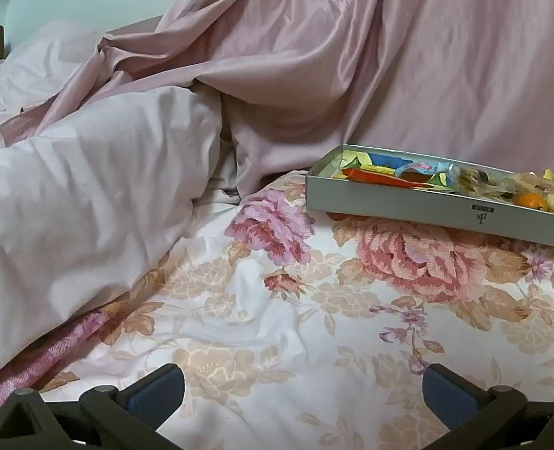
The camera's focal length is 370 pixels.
sensor-to-pixel column 320, row 193 distance (centimetres): 37.8
depth to pixel column 227, row 123 (centimetres): 51.4
more distant of pixel column 289, row 418 / pixel column 152, row 327: pixel column 152, row 327
farther of pixel column 244, row 257 and pixel column 331, row 133: pixel column 331, row 133
